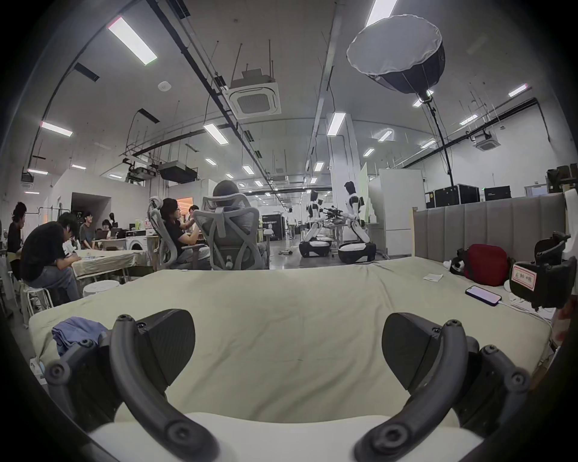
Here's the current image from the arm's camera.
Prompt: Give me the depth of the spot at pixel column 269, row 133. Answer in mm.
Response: That's 6427 mm.

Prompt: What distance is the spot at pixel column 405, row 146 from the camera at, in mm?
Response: Estimated at 5999 mm.

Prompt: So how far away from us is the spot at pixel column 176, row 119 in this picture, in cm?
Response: About 432.6 cm from the camera.

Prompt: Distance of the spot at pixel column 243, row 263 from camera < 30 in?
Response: No

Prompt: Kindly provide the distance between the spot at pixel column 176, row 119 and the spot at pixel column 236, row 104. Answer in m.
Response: My estimate is 3.649 m.

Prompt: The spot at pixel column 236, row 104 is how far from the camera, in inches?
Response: Looks like 105.3 in.

